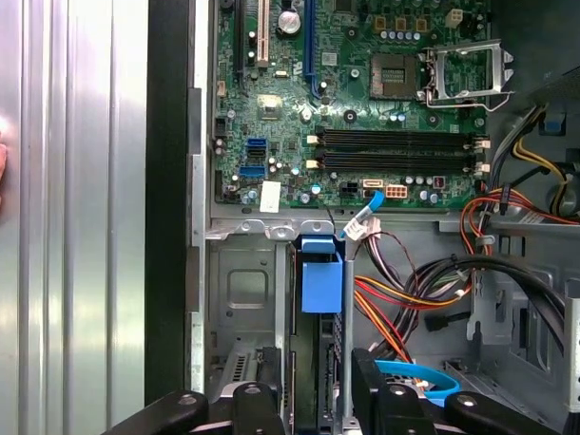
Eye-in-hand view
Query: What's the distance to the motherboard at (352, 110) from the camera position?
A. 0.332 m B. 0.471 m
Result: A. 0.332 m
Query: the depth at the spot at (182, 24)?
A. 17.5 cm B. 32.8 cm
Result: A. 17.5 cm
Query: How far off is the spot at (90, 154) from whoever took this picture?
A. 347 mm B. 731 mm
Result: A. 347 mm
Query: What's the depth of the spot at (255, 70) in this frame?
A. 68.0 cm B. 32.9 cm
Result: B. 32.9 cm
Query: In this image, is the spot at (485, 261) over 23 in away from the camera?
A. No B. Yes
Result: A. No
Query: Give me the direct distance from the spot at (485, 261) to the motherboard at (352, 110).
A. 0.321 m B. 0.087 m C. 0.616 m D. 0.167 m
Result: D. 0.167 m
